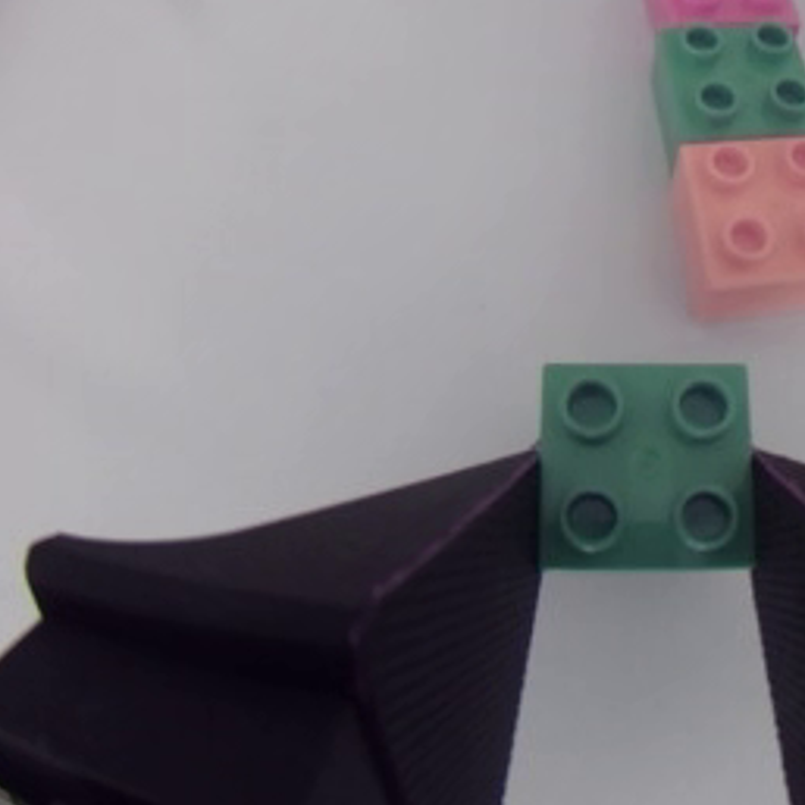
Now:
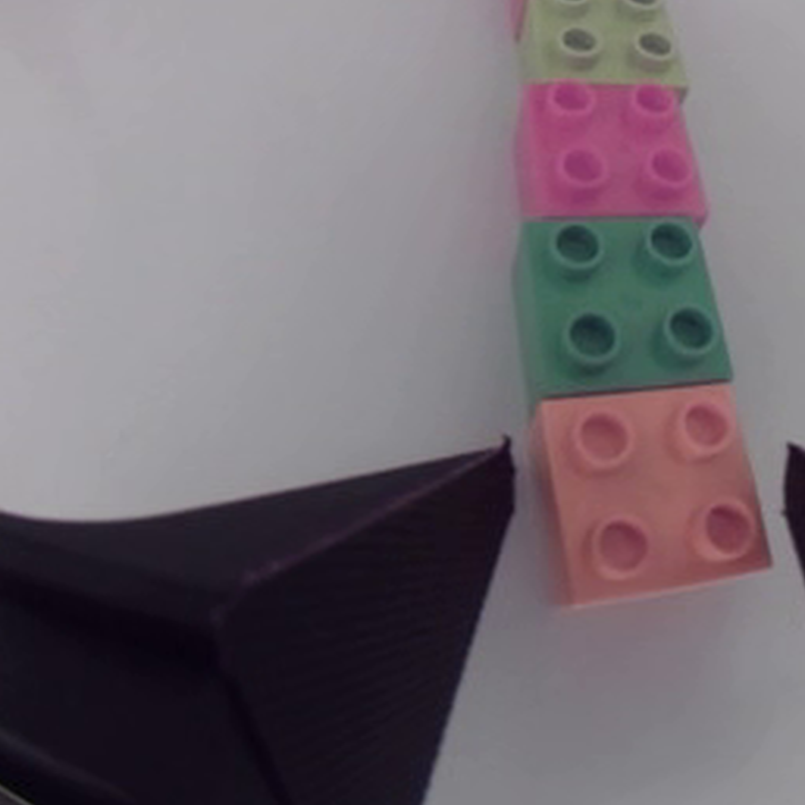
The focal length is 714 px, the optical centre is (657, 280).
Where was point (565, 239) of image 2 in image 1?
[692, 37]
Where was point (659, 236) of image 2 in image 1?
[763, 33]
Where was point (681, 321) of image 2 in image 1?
[783, 88]
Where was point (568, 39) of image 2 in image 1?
out of view
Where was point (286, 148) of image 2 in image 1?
[455, 11]
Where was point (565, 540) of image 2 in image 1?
[705, 248]
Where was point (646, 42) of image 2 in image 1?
out of view
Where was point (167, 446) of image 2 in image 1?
[371, 231]
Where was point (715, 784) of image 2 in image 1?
out of view
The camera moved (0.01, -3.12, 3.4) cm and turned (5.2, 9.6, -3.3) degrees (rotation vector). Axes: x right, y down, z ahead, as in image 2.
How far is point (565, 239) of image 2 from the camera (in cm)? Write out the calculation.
In image 1: (692, 37)
Lens distortion: too large to triangulate
Depth by eye ≈ 12.0 cm
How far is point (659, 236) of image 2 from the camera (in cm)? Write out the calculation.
In image 1: (763, 33)
Lens distortion: too large to triangulate
Depth by eye ≈ 12.4 cm
